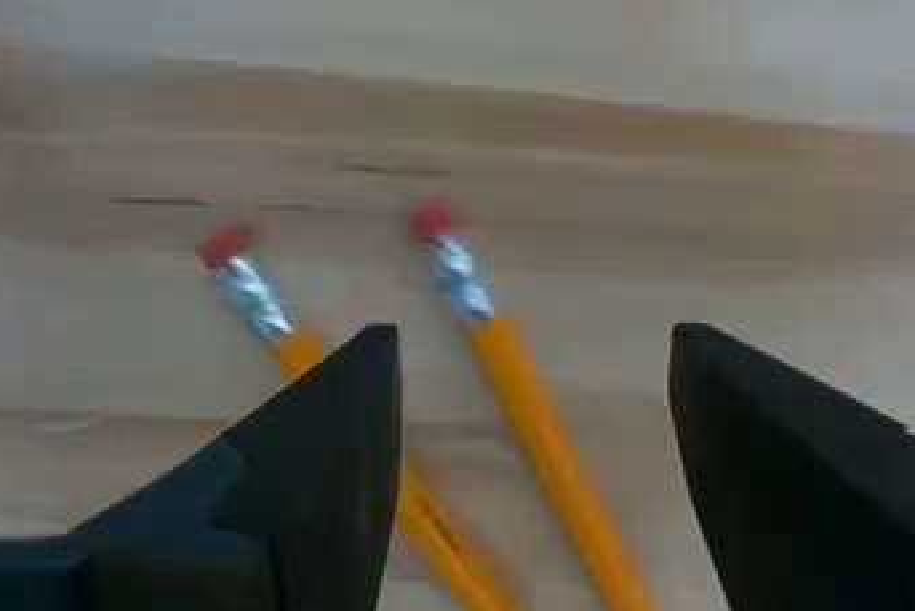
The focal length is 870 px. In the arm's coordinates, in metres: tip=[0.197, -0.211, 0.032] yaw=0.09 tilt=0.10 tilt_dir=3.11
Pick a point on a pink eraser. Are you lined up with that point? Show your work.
Pink eraser: at (222, 246)
Spot straight below the gripper: (541, 241)
Offset right in the image: about -0.056 m
Offset up in the image: about -0.002 m
Image right, in the arm's axes = (cos(yaw), sin(yaw)) = (cos(0.09), sin(0.09)) = (0.996, 0.090)
Image up, in the arm's axes = (-sin(yaw), cos(yaw)) = (-0.090, 0.996)
Move = offset right * image right + offset up * image up = -0.056 * (0.996, 0.090) + (-0.002) * (-0.090, 0.996) = (-0.056, -0.007) m
New position = tip + move = (0.197, -0.211) + (-0.056, -0.007) = (0.141, -0.218) m
Distance to move = sqrt((-0.056)^2 + (-0.007)^2) = 0.056 m
Lined up (within 0.02 m)? 0.056 >= 0.02, so no
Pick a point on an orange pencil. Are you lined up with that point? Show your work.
Orange pencil: at (494, 337)
Spot straight below the gripper: (541, 241)
Offset right in the image: about -0.007 m
Offset up in the image: about -0.014 m
Image right, in the arm's axes = (cos(yaw), sin(yaw)) = (cos(0.09), sin(0.09)) = (0.996, 0.090)
Image up, in the arm's axes = (-sin(yaw), cos(yaw)) = (-0.090, 0.996)
Move = offset right * image right + offset up * image up = -0.007 * (0.996, 0.090) + (-0.014) * (-0.090, 0.996) = (-0.006, -0.015) m
New position = tip + move = (0.197, -0.211) + (-0.006, -0.015) = (0.191, -0.226) m
Distance to move = sqrt((-0.006)^2 + (-0.015)^2) = 0.016 m
Lined up (within 0.02 m)? 0.016 < 0.02, so yes
